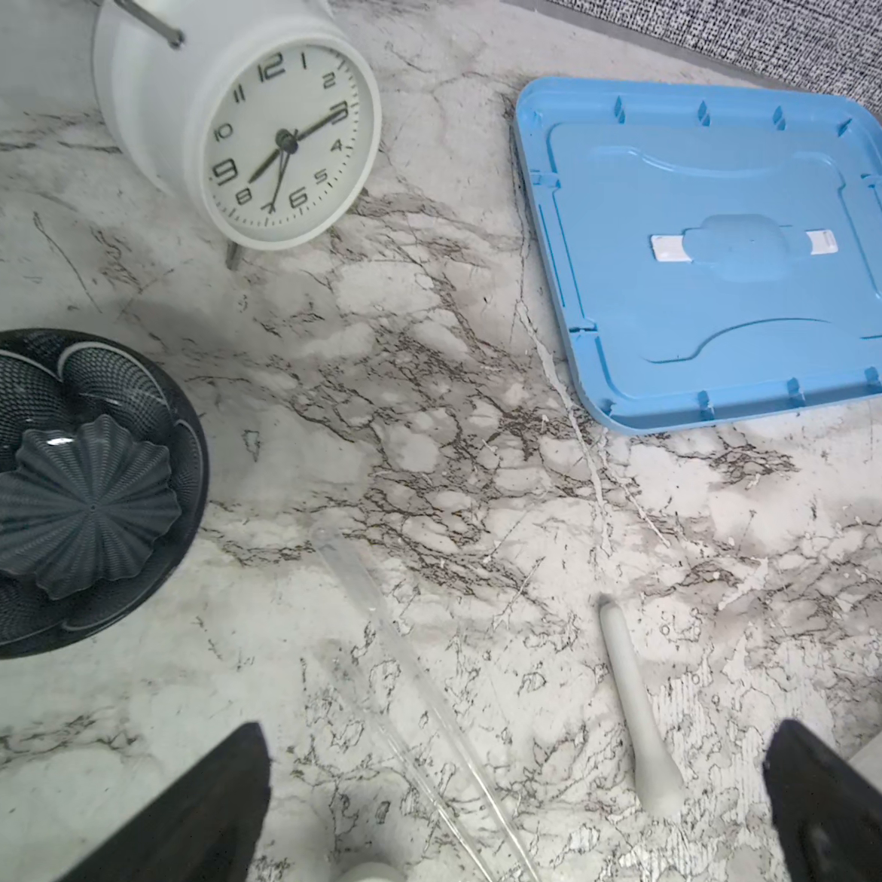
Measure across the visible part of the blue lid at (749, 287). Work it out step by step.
Real size: about 24.7 cm
Endpoints: (715, 88), (771, 413)
Size in pixels = sqrt((771 - 715)^2 + (413 - 88)^2) = 330 px
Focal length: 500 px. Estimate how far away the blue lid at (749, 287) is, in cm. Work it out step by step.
Depth = focal length * real size / size in pixels = 500 * 24.7 / 330 = 37.4 cm
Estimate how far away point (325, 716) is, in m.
0.24
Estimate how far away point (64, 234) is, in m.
0.26
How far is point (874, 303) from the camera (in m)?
0.39
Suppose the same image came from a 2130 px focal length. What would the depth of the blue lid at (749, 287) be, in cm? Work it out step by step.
Depth = focal length * real size / size in pixels = 2130 * 24.7 / 330 = 159.4 cm
